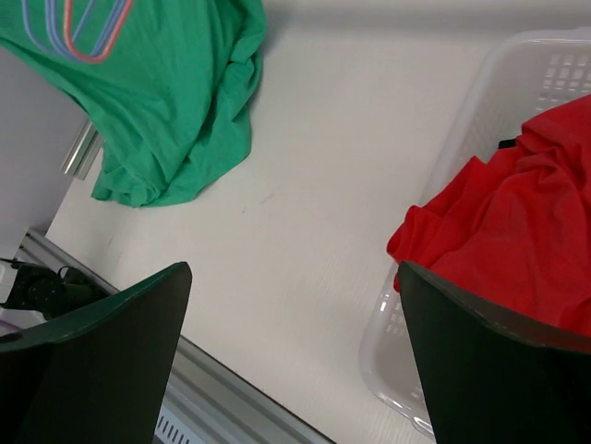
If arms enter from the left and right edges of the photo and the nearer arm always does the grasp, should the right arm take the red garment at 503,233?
yes

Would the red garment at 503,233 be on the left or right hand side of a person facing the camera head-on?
left

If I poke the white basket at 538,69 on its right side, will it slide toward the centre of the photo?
yes

